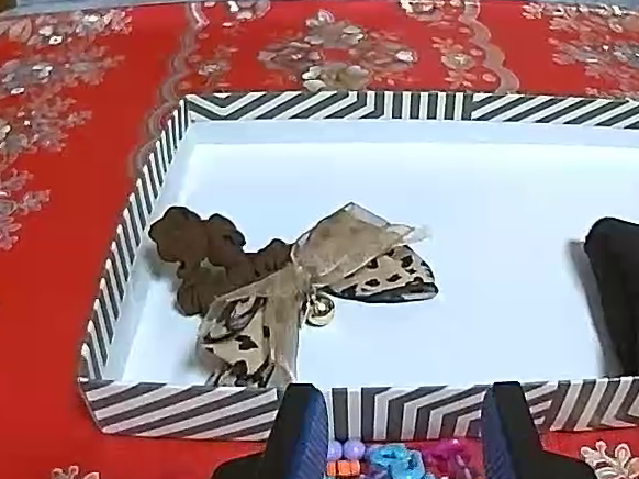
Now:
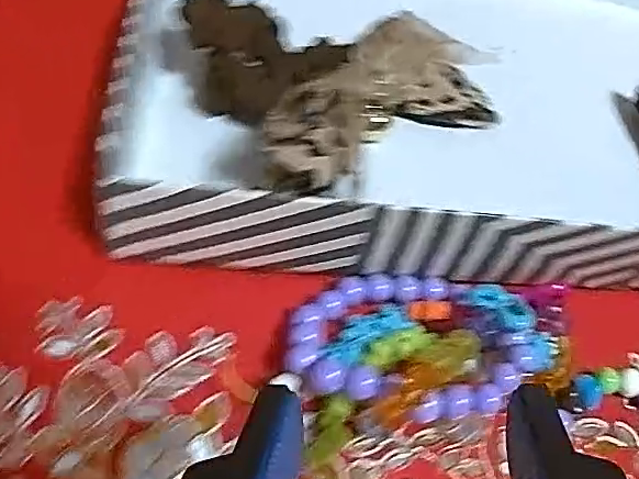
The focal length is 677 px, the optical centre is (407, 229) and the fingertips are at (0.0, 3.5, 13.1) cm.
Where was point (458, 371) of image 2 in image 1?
out of view
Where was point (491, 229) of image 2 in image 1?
[381, 399]
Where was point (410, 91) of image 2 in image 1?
[357, 275]
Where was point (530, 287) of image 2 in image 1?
[437, 442]
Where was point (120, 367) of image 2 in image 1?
out of view
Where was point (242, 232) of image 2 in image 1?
[192, 412]
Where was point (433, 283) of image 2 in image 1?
[352, 445]
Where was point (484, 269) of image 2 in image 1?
[394, 430]
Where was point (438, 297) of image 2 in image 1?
[352, 456]
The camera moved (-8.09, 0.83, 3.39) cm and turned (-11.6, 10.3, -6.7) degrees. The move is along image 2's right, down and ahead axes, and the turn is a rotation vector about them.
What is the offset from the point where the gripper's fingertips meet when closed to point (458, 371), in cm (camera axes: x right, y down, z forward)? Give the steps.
Match in image 1: out of view, so can't triangulate
Depth ≈ 18.4 cm
Right of the camera = (x - centre x) · depth / focal length = (458 - 407) · 18.4 / 677 = 1.4 cm
Down from the camera = (y - centre y) · depth / focal length = (371 - 229) · 18.4 / 677 = 3.9 cm
From the fingertips = (right, down, depth) - fingertips = (1.4, 3.9, 18.4) - (0.0, 3.5, 13.1) = (1.4, 0.4, 5.3) cm
Would the fingertips close on that exact spot? no
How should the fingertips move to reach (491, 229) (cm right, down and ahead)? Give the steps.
Match in image 1: (381, 399)
Lens distortion: small
Without the rotation = (381, 399) rotated by (11.6, -10.3, 6.7) degrees = (248, 250)
Disparity in x = 248 - 491 = -243 px
Pixels from centre = 248 - 407 = -159 px
Depth = (focal length · move right - pixels from centre · move ahead) / disparity = (677 · (-8.09) - (-159) · 3.39) / (-243) = (-5476.93 - (-539.01)) / (-243) = -4937.92 / (-243) = 20.3 cm
Right of the camera = (x - centre x) · depth / focal length = (491 - 407) · 20.3 / 677 = 2.5 cm
Down from the camera = (y - centre y) · depth / focal length = (229 - 229) · 20.3 / 677 = 0.0 cm
From the fingertips = (right, down, depth) - fingertips = (2.5, 0.0, 20.3) - (0.0, 3.5, 13.1) = (2.5, -3.5, 7.2) cm
Would the fingertips close on that exact spot? no
